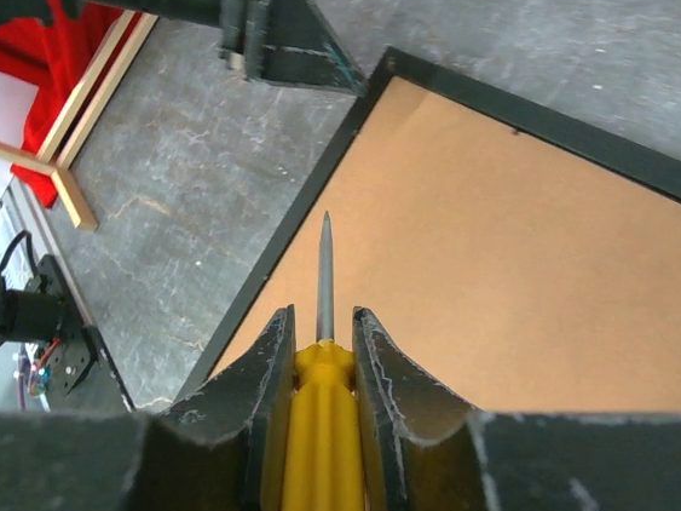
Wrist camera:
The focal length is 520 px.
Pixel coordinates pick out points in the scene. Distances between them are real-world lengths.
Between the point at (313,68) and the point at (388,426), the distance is 32.5 cm.
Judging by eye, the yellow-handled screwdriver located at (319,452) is 9.6 cm from the camera.
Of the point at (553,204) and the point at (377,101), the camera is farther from the point at (377,101).
